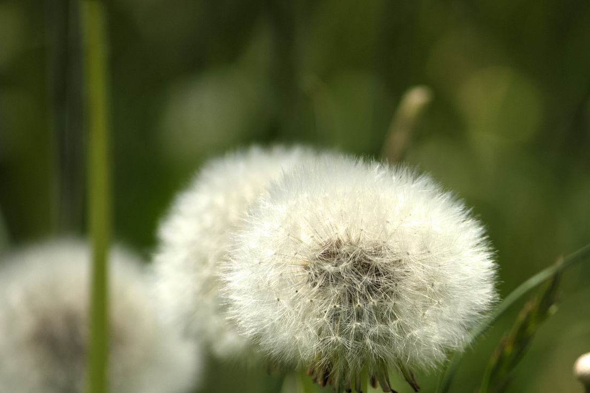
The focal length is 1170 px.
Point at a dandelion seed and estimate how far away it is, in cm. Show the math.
Location: (359, 272)
Endpoints: (228, 269), (492, 275)
Span in pixels = √((492 - 228)² + (275 - 269)²) = 264 px
Actual span ≈ 4.4 cm
Depth = focal length · actual span / span in pixels = 1170 · 4.4 / 264 = 19.5 cm
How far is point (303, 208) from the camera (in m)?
0.195
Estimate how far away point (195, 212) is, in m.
0.245
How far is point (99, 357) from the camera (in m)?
0.240
